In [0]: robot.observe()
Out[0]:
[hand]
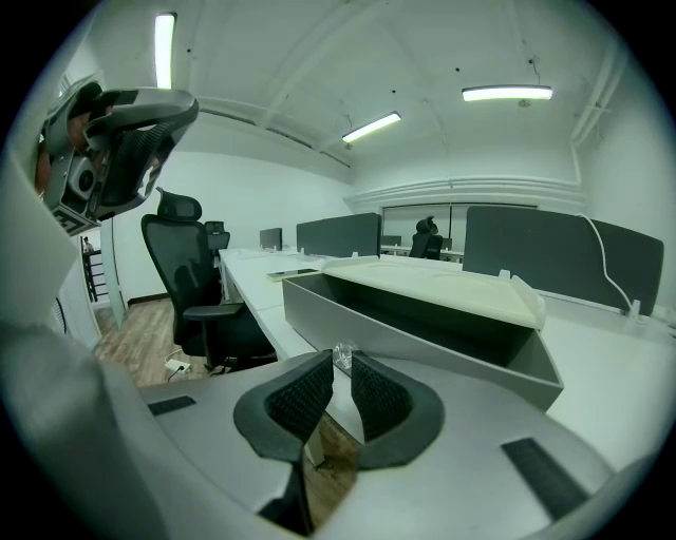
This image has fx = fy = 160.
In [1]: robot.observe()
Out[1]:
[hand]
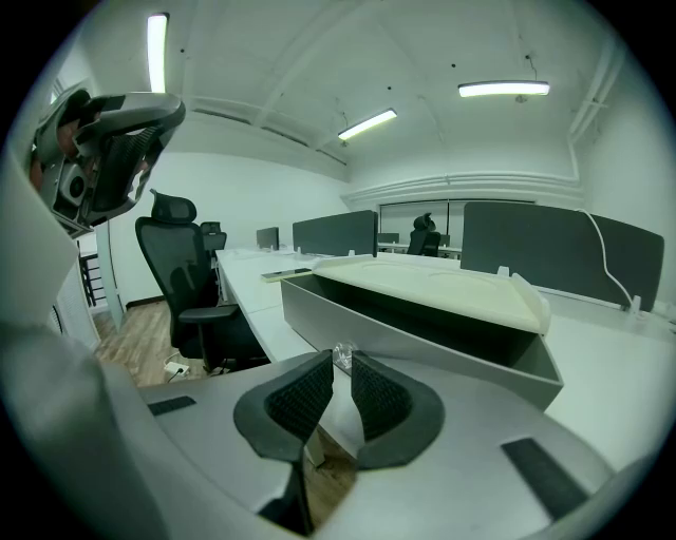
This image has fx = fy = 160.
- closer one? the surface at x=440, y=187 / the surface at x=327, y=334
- The nearer one is the surface at x=327, y=334.
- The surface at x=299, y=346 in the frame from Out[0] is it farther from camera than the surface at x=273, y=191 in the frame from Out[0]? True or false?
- false
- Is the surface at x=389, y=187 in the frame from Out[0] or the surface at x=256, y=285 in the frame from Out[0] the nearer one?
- The surface at x=256, y=285 in the frame from Out[0] is closest.
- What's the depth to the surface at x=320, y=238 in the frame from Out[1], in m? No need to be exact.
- It's about 1.0 m away.
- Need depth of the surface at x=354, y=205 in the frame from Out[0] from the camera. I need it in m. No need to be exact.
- That's 4.5 m.
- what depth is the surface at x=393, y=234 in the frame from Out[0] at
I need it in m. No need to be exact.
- It's about 4.2 m away.
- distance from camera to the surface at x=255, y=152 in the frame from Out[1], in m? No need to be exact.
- The depth is 2.6 m.
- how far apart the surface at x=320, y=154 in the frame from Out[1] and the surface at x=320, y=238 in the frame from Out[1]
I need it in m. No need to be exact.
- Around 3.8 m, point to point.
